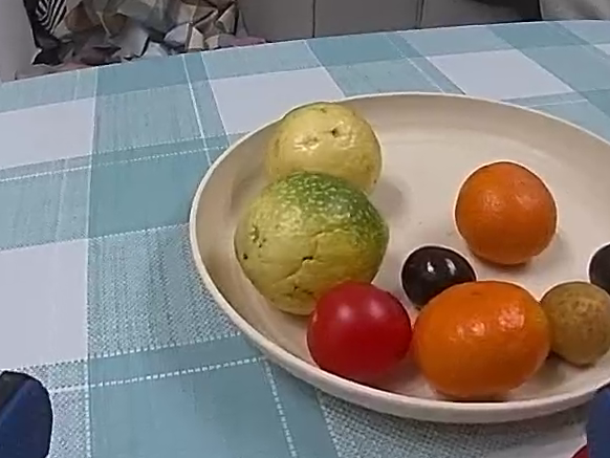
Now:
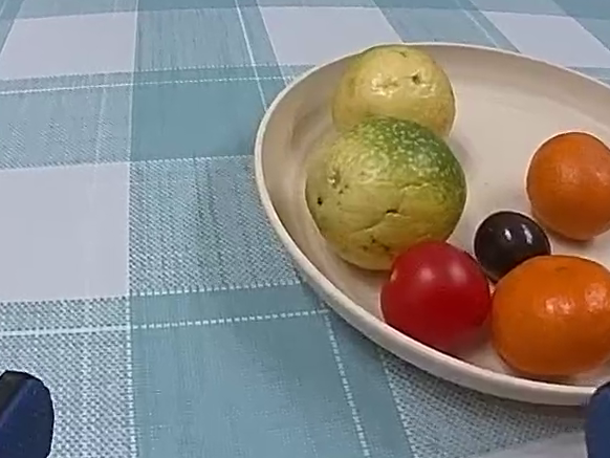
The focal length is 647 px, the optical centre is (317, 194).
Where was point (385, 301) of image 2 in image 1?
[310, 342]
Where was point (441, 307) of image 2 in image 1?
[361, 343]
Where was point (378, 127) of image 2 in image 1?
[291, 182]
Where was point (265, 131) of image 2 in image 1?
[201, 198]
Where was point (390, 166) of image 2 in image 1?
[302, 217]
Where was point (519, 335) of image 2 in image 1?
[436, 361]
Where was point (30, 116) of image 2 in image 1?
out of view
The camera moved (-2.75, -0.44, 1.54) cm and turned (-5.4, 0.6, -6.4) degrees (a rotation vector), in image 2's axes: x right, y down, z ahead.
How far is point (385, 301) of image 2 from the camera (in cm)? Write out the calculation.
In image 1: (310, 342)
Lens distortion: small
Corrected for the turn = (310, 342) rotated by (5.4, -0.6, 6.4) degrees = (291, 277)
Parallax in x = 291 - 385 = -94 px
Pixels from centre = 291 - 317 = -26 px
Depth = (focal length * move right - pixels from centre * move ahead) / parallax = (647 * (-2.75) - (-26) * 1.54) / (-94) = (-1779.25 - (-40.04)) / (-94) = -1739.21 / (-94) = 18.5 cm
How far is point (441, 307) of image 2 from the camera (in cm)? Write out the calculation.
In image 1: (361, 343)
Lens distortion: small
Corrected for the turn = (361, 343) rotated by (5.4, -0.6, 6.4) degrees = (340, 284)
Parallax in x = 340 - 441 = -101 px
Pixels from centre = 340 - 317 = 23 px
Depth = (focal length * move right - pixels from centre * move ahead) / parallax = (647 * (-2.75) - 23 * 1.54) / (-101) = (-1779.25 - 35.42) / (-101) = -1814.67 / (-101) = 18.0 cm
